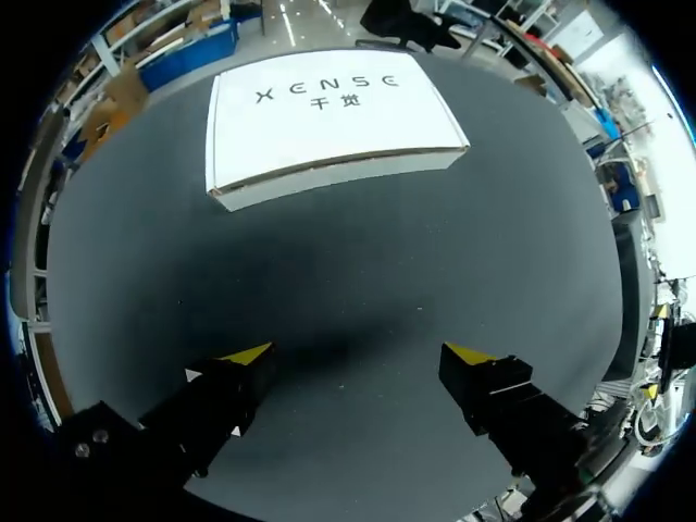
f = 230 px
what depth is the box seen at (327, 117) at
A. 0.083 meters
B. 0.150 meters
B

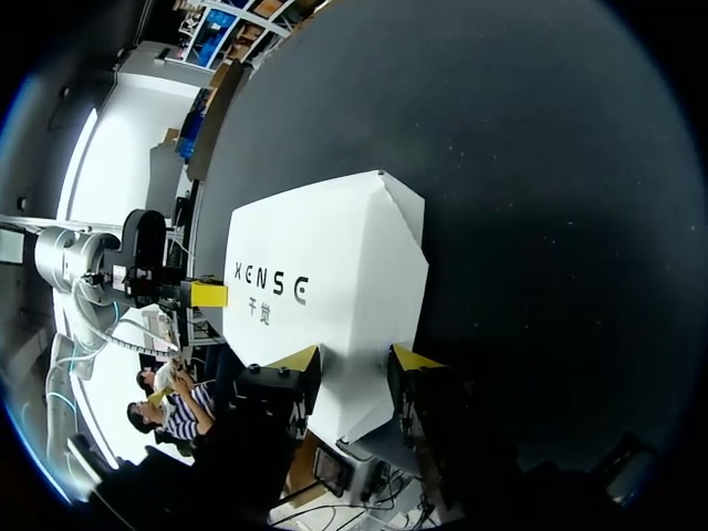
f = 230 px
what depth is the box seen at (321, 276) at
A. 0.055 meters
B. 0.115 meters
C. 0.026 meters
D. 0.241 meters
B

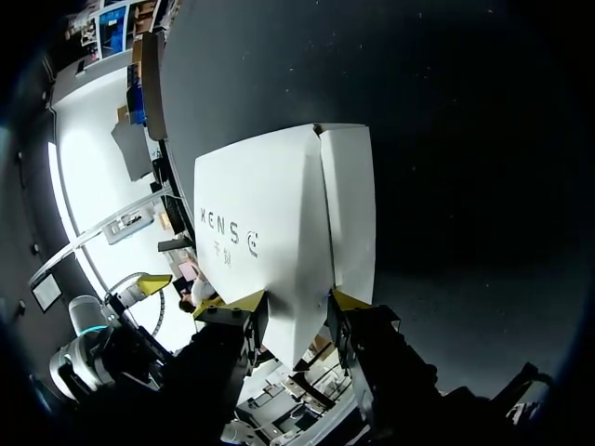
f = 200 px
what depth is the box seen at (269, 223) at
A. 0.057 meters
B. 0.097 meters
B

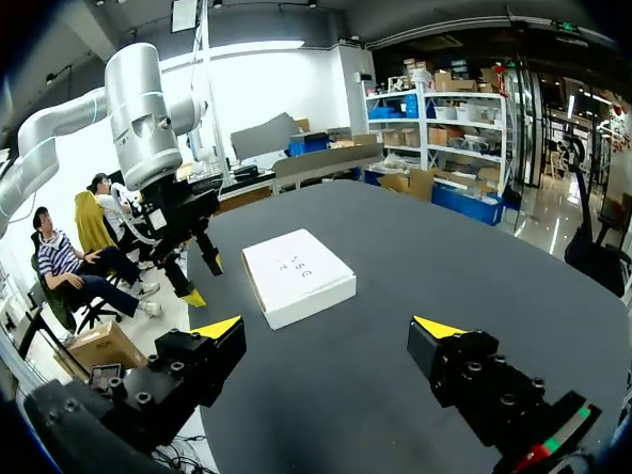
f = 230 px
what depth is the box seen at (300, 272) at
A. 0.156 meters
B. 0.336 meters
B

